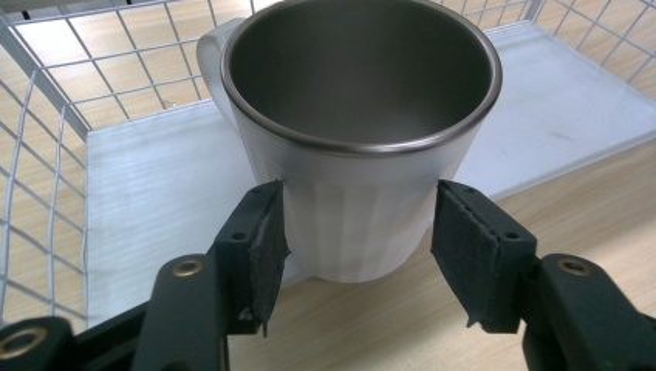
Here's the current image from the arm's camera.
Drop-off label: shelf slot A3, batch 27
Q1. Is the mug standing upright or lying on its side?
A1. It is standing upright.

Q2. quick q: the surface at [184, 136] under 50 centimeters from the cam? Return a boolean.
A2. True

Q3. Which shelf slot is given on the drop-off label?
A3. Slot A3

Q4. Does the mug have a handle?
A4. Yes, it does.

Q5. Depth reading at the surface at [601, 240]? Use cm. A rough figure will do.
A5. Approx. 20 centimeters.

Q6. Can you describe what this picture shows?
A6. A white mug with a metal rim and inside sits between two black gripper fingers, with a wire basket behind it on a light wood-look surface.

